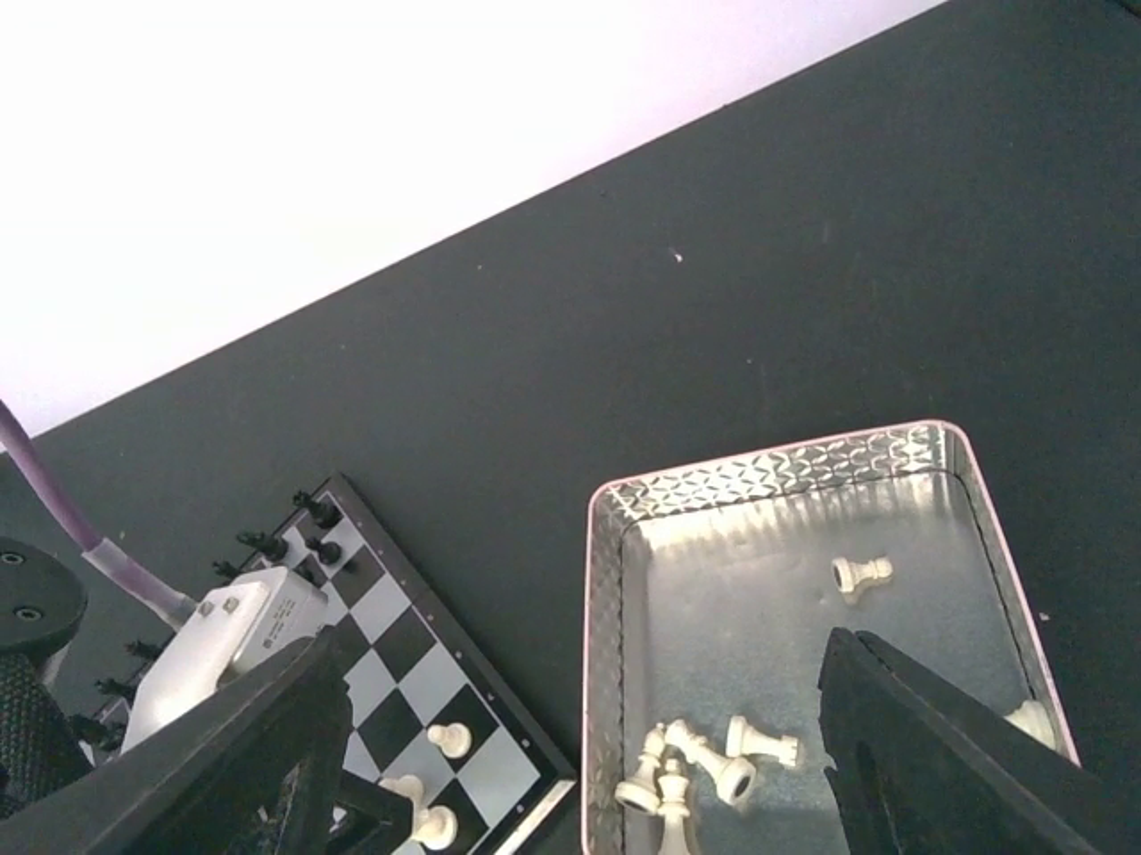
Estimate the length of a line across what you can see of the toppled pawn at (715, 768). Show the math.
True size: about 4.0 cm
Edge pixels: (665, 737), (750, 790)
Apparent size = sqrt((750 - 665)^2 + (790 - 737)^2) = 100 px
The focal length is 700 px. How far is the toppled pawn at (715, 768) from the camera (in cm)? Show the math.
Depth = focal length * true size / apparent size = 700 * 4.0 / 100 = 28.0 cm
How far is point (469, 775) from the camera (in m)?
0.332
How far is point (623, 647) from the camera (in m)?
0.347
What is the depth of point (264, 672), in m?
0.078
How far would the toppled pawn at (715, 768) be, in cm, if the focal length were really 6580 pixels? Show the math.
Depth = focal length * true size / apparent size = 6580 * 4.0 / 100 = 263.2 cm
